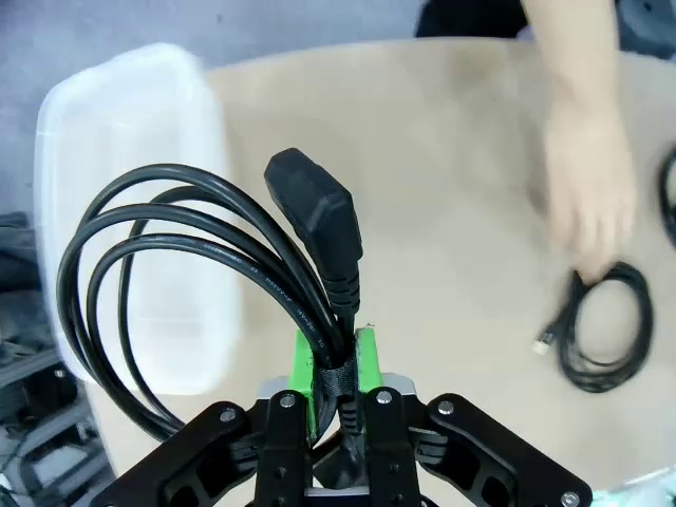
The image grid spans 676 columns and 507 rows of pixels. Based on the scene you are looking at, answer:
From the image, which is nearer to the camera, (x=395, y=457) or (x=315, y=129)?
(x=395, y=457)

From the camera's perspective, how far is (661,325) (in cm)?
36.1

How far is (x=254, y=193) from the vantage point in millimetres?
415

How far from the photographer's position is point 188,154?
30.6cm

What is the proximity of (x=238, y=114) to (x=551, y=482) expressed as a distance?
0.435m

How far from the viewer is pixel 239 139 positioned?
411 mm

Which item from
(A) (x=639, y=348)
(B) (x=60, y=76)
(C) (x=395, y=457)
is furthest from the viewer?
(B) (x=60, y=76)

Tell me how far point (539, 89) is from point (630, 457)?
0.516m

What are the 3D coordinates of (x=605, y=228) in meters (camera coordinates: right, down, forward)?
(0.241, -0.028, 0.284)

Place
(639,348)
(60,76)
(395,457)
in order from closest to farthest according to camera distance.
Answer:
1. (395,457)
2. (639,348)
3. (60,76)

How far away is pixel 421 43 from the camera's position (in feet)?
1.218

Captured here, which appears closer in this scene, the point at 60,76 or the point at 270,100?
the point at 270,100

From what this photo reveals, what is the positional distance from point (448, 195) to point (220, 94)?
28.5 cm

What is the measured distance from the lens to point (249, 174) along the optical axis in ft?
1.357

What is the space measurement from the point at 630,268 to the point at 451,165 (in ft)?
0.807

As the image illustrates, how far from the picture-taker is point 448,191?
0.387 metres

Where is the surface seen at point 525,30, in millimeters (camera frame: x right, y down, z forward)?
(260, -318, 416)

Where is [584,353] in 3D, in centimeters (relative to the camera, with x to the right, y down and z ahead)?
(29.4, 11.1, 38.1)

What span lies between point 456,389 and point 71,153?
0.526 m

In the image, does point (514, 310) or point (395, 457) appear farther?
point (514, 310)

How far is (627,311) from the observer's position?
1.205 feet

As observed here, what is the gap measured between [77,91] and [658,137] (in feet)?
2.261

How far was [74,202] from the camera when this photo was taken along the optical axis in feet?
1.215
